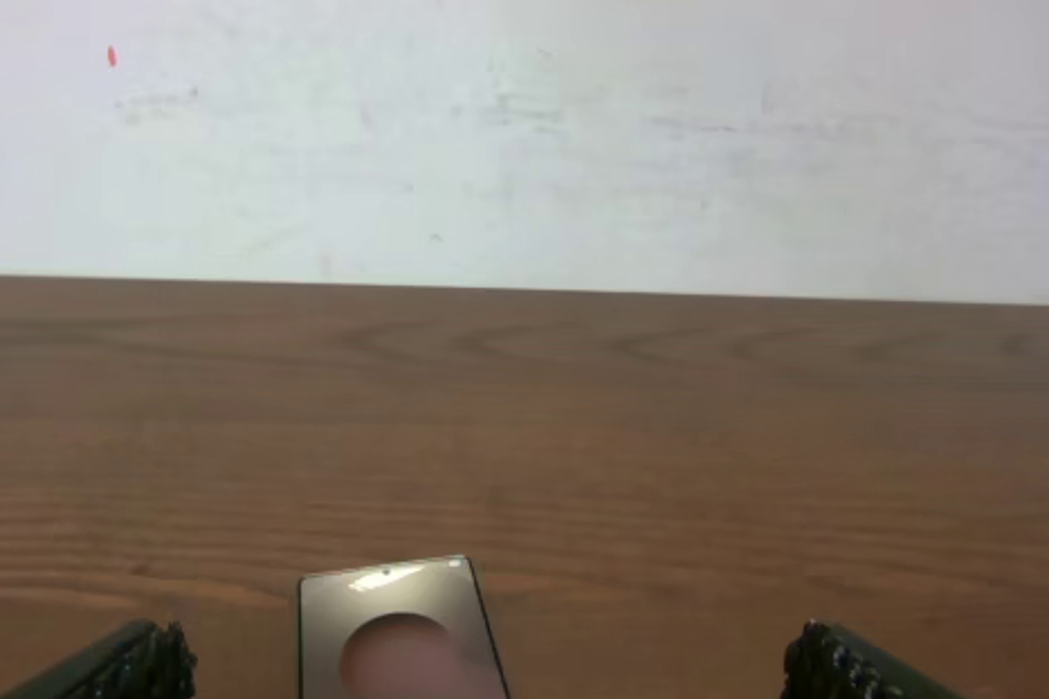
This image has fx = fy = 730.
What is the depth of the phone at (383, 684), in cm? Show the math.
Real span ≈ 7.8 cm
Opposite edges: (299, 687), (504, 682)
Apparent span = √((504 - 299)² + (687 - 682)²) = 205 px
Depth = focal length · real span / apparent span = 730 · 7.8 / 205 = 27.8 cm
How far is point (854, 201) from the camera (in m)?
0.61
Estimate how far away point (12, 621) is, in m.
0.29
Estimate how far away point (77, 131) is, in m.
0.53
